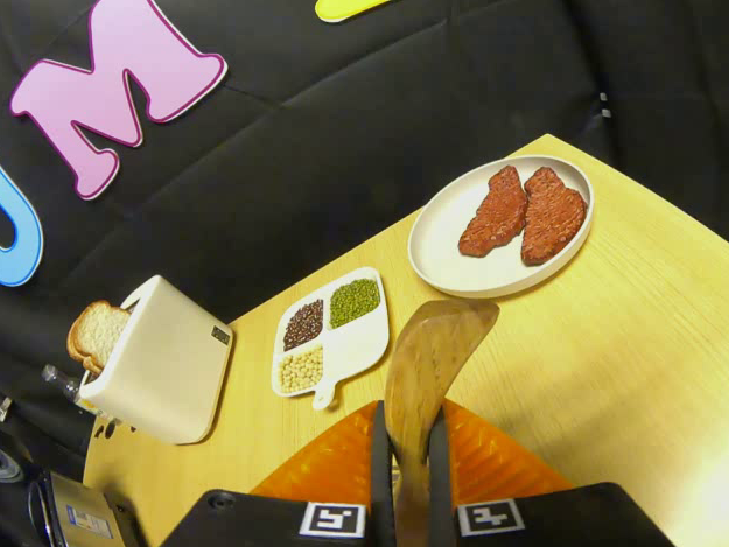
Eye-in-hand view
What is the depth value of the toaster located at (161, 376)? Tell me briefly.
Answer:
Approximately 40.3 cm.
So how far away from us is the spot at (212, 4) in this picture? Tell me briefly.
Answer:
38.5 cm or so.
what is distance of the spot at (391, 237) to the camera
Answer in a sentence.
Answer:
The camera is 49.4 cm from the spot at (391, 237).
Tell me the distance between the toaster located at (161, 376) and the spot at (485, 287). Answer in a sentence.
Answer:
The distance is about 39.4 cm.
